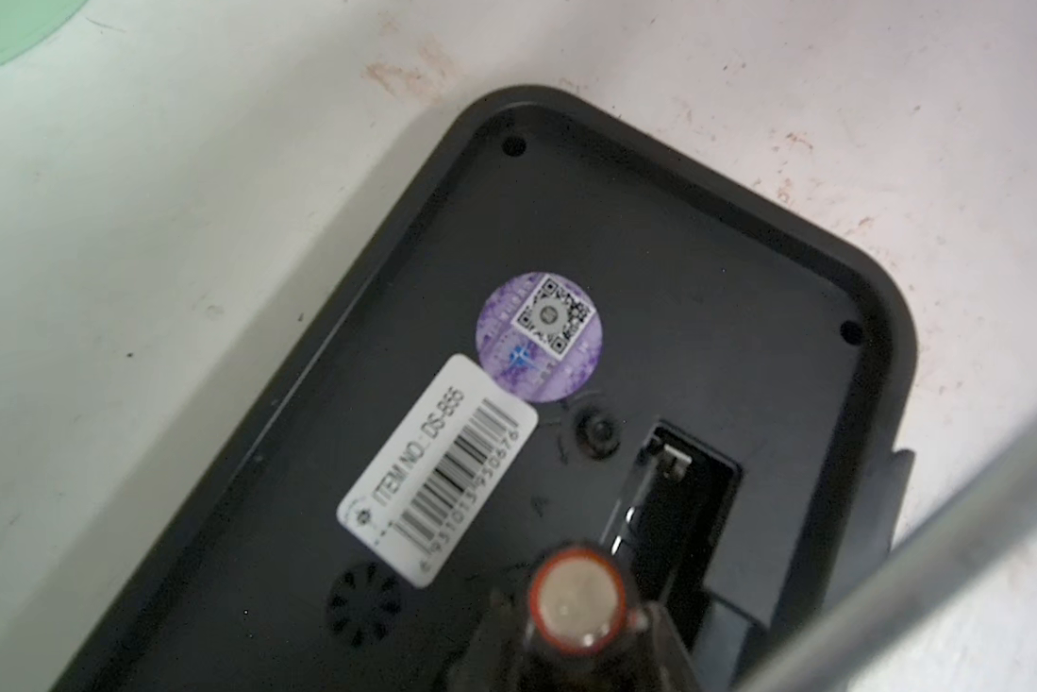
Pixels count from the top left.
the white barcode sticker, width
In m, please.
0.021
What's the depth to the white barcode sticker? In m, please.
0.117
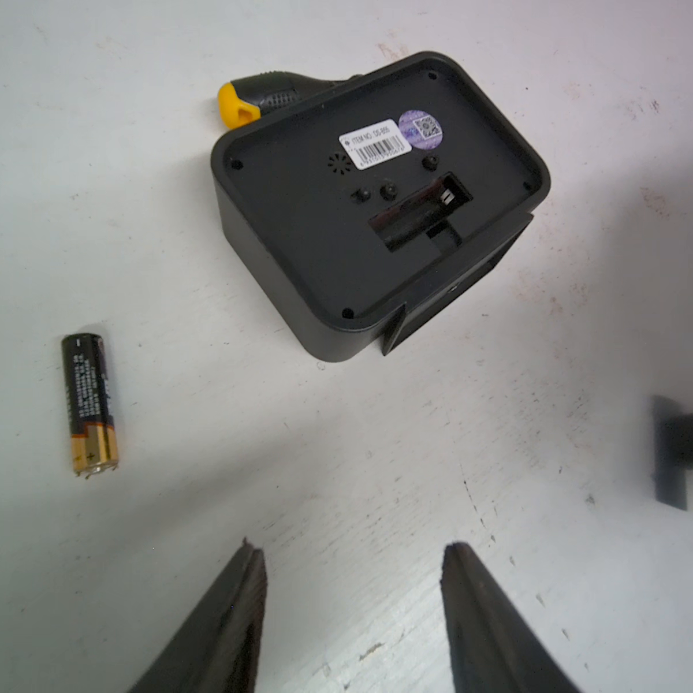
What's the depth to the screwdriver? In m, please.
0.191
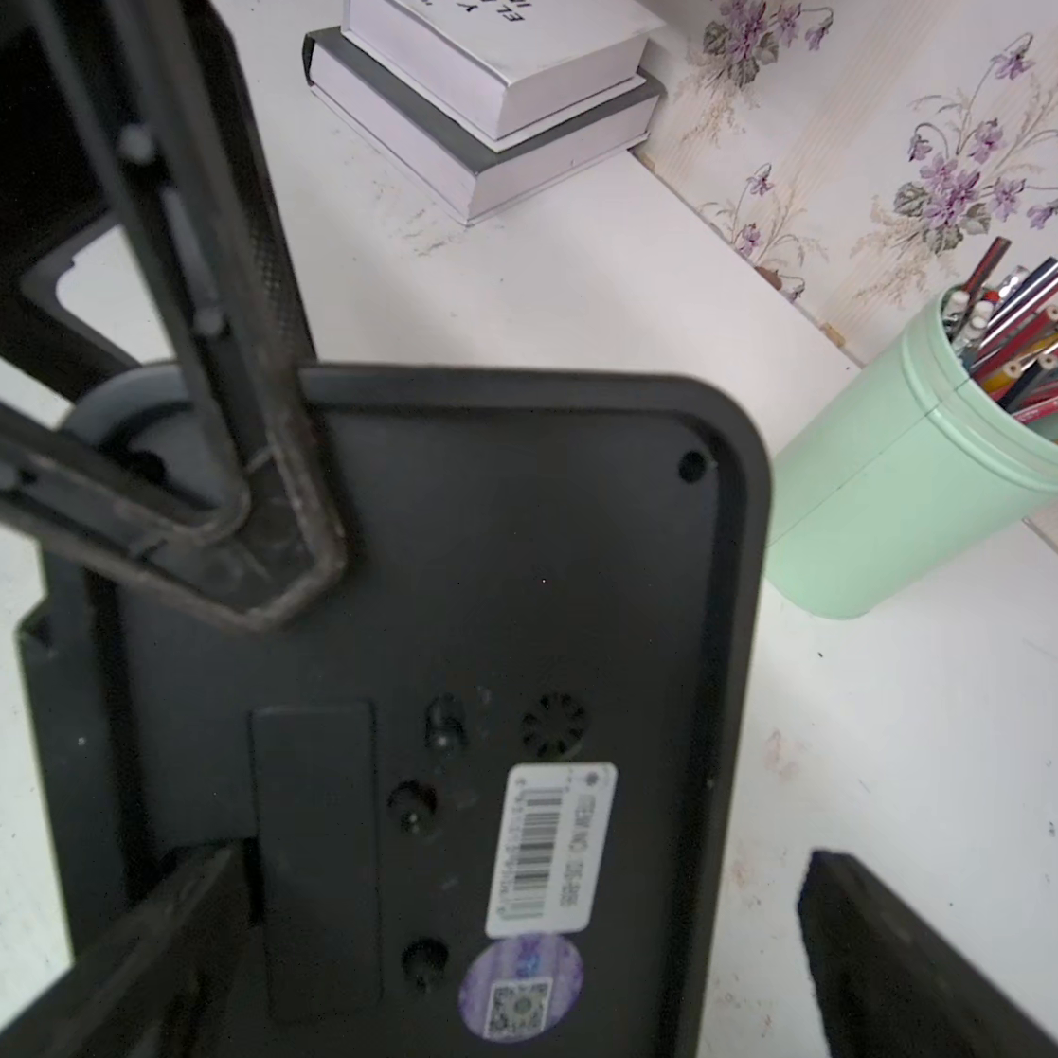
What's the depth to the white barcode sticker? In m, please.
0.100
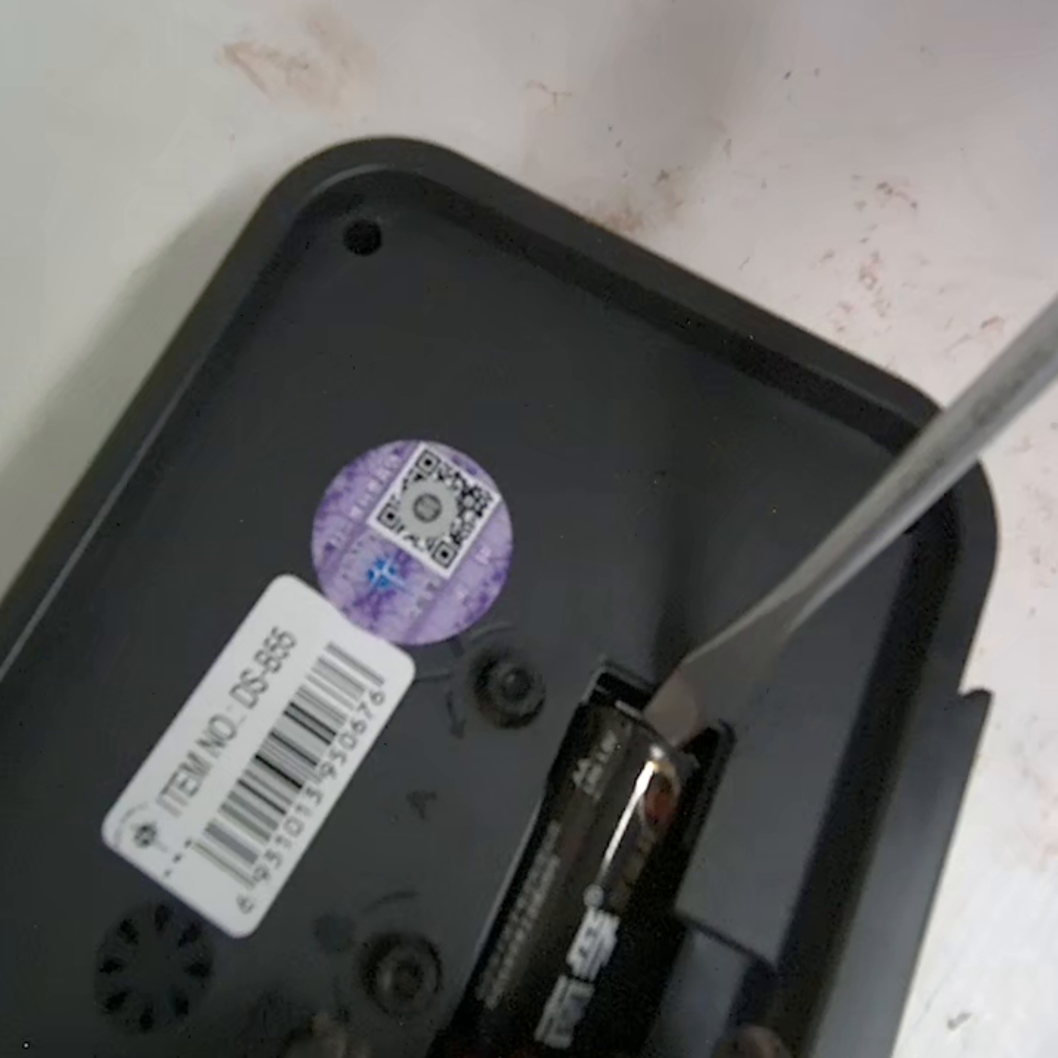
What's the depth to the white barcode sticker? In m, please.
0.105
